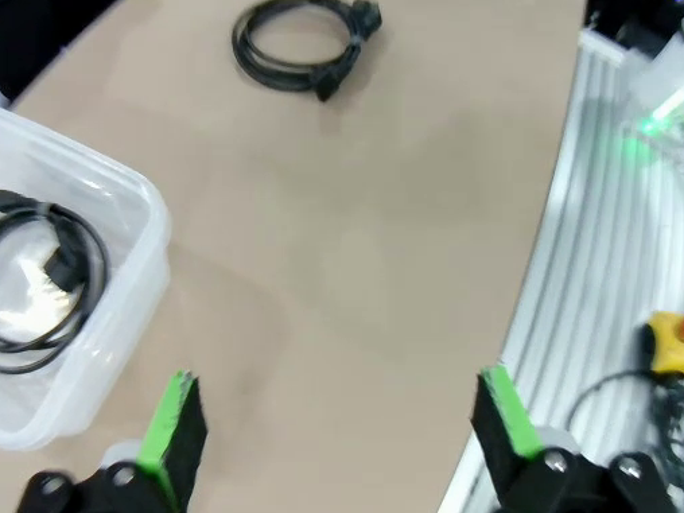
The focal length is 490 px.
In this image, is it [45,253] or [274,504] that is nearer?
[274,504]

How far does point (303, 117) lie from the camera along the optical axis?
19.38 inches

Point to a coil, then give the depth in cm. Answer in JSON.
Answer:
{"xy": [302, 43], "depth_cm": 54.0}

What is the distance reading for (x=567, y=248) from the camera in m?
0.630

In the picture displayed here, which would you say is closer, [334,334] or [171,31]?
[334,334]

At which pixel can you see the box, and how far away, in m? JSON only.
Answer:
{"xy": [113, 329], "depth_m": 0.297}

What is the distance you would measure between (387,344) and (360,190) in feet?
0.491

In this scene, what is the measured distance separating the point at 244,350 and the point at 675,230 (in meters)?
0.700

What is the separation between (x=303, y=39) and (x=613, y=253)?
1.701 feet

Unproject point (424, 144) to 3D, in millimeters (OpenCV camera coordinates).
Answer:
(86, -116, 492)

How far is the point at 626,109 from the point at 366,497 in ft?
2.558

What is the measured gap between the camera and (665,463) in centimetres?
48.4

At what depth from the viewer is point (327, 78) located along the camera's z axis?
48.4cm

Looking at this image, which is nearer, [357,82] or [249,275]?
[249,275]

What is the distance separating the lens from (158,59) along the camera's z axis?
51.3cm

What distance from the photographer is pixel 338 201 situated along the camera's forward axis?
1.492 ft

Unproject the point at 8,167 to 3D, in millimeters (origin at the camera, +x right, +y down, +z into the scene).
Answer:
(-320, -85, 387)

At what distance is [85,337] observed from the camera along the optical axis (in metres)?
0.271

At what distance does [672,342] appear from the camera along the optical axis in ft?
1.703
